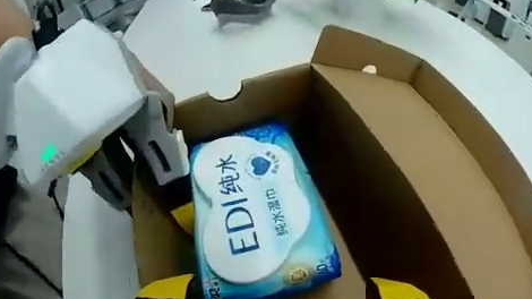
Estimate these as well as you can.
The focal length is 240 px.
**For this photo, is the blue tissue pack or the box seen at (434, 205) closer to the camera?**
box

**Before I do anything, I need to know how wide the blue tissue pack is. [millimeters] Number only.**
86

